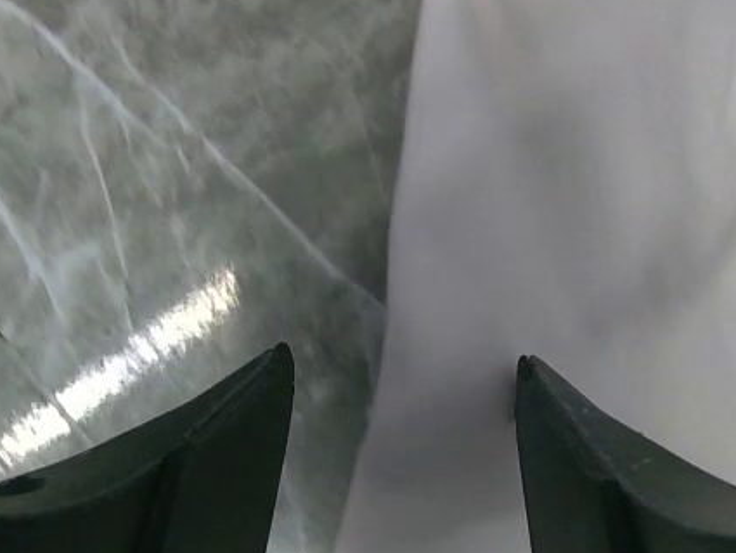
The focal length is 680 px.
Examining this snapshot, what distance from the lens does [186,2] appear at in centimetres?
16.3

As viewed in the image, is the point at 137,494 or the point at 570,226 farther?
the point at 570,226

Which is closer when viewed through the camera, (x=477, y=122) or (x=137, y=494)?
(x=137, y=494)

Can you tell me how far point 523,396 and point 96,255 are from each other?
0.348 ft

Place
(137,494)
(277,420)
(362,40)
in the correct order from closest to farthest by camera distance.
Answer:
(137,494) < (277,420) < (362,40)

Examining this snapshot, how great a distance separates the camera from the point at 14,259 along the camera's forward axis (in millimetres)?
169

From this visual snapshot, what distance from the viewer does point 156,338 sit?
0.560ft

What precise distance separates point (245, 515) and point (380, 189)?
0.275ft

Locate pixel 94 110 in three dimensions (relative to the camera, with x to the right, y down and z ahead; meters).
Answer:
(-0.064, -0.039, 0.165)

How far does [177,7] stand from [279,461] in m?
0.11

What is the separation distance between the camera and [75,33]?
0.535 feet

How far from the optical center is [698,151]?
16.7 cm

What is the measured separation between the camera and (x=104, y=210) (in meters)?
0.17

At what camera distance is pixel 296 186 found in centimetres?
16.7

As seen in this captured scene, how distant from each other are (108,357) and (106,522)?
109 mm

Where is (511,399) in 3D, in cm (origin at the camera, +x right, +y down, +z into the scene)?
(3.7, 3.2, 17.2)

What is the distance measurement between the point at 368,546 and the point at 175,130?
115 millimetres

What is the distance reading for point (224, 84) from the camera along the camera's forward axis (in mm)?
165

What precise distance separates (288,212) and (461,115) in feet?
0.16

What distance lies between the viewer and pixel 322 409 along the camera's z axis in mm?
173

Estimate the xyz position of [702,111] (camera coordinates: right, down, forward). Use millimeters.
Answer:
(85, -42, 166)

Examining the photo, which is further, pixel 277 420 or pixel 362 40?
pixel 362 40

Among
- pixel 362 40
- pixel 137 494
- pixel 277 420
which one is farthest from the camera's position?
pixel 362 40
